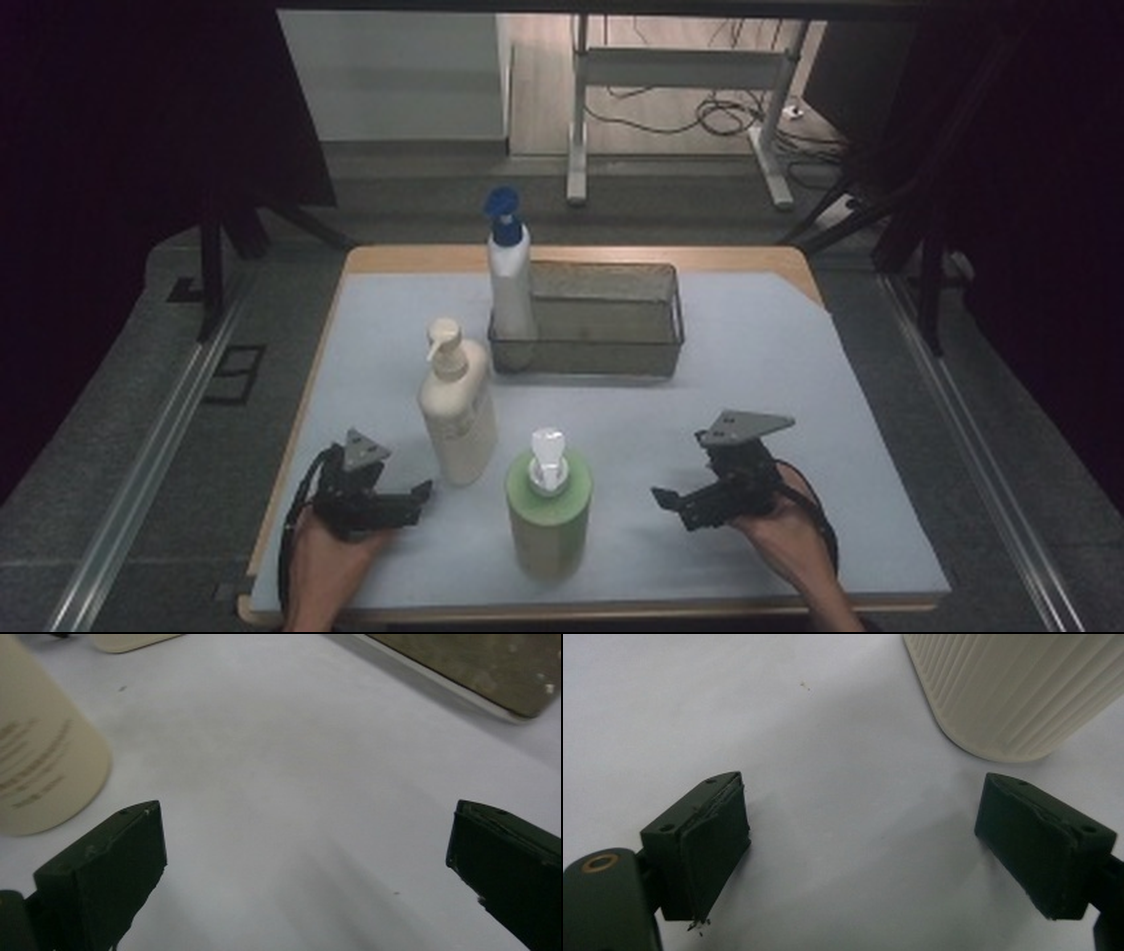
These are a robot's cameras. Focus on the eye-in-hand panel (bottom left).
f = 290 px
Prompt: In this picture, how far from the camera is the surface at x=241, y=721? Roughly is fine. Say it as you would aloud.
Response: Nineteen centimetres

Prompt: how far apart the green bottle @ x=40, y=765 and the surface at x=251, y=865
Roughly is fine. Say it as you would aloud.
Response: Eleven centimetres

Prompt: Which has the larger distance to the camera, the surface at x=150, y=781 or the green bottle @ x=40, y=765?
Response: The surface at x=150, y=781

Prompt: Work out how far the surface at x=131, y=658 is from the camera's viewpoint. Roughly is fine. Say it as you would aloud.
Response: Twenty-four centimetres

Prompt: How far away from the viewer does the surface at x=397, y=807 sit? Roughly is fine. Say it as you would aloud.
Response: Fifteen centimetres

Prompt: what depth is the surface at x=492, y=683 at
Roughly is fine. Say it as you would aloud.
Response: Seventeen centimetres

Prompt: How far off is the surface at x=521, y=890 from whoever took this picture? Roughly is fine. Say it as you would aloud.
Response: Seven centimetres

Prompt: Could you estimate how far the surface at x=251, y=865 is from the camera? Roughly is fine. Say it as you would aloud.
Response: Fourteen centimetres

